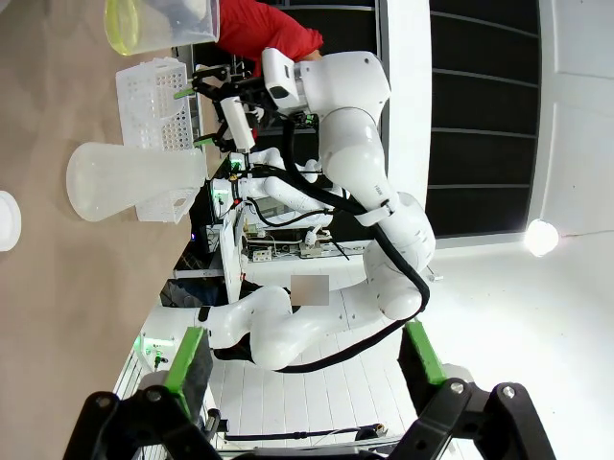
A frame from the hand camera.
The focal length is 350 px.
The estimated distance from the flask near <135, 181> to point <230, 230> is 6 feet.
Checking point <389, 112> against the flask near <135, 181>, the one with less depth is the flask near <135, 181>.
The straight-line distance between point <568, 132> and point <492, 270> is 7 feet.
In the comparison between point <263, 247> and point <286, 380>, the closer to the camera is point <286, 380>.
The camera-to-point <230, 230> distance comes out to 7 feet.
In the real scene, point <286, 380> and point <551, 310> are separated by 10 feet, point to point.
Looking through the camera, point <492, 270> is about 14 feet away.
